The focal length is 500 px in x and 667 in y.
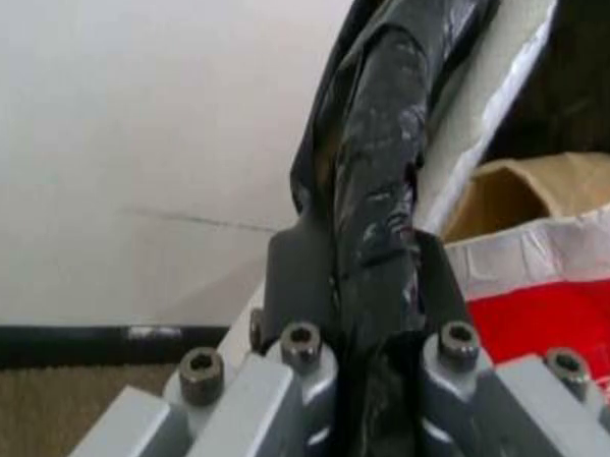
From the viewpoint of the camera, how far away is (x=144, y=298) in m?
0.446

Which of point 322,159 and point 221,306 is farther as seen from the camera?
point 221,306

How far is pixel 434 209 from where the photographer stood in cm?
13.3

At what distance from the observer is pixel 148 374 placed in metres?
0.518

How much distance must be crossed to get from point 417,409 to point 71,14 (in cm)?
22.8

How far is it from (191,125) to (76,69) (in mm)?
75

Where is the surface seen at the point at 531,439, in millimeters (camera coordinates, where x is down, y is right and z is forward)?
(24, 34, 75)

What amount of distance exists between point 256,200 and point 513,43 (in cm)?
28.1

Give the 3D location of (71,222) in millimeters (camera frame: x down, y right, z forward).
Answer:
(-3, -166, 349)

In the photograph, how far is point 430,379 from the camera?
0.306ft

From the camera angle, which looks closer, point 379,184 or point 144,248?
point 379,184

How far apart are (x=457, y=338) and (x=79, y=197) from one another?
0.994 ft

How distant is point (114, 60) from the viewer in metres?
0.270

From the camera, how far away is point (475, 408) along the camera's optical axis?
8.8cm

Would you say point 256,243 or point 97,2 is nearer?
point 97,2

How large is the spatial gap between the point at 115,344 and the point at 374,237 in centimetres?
42.9

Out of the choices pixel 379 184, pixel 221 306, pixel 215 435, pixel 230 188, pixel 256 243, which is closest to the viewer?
pixel 215 435

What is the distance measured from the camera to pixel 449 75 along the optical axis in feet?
0.442

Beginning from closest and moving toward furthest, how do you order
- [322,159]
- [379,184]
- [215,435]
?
[215,435] < [379,184] < [322,159]

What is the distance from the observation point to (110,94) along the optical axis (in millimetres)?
284

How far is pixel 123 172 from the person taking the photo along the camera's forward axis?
331 mm

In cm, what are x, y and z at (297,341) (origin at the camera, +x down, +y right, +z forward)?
(1.7, -0.1, 9.9)
